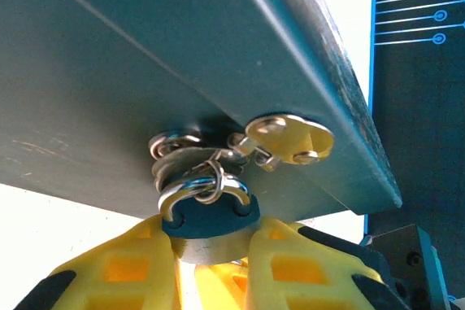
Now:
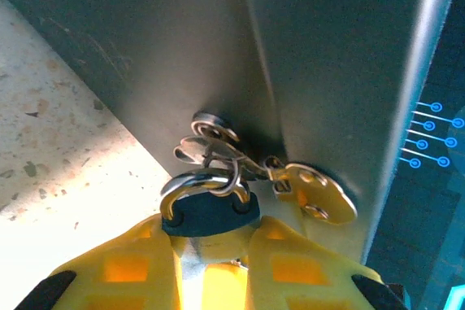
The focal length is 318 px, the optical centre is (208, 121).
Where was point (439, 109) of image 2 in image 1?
out of view
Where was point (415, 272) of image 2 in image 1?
out of view
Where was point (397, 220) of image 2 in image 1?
[440, 105]
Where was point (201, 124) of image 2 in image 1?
moved
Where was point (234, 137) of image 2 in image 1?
moved
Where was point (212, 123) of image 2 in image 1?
moved
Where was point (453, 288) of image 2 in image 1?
out of view
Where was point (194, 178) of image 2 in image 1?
moved
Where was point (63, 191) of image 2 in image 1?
out of view
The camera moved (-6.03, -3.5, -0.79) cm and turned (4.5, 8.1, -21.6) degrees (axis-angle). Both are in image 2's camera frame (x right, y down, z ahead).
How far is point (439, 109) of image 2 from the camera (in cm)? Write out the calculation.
Match in image 1: out of view, so can't triangulate
Depth: about 57.6 cm
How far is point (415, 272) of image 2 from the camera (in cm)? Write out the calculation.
Match in image 1: out of view, so can't triangulate
Depth: about 55.0 cm
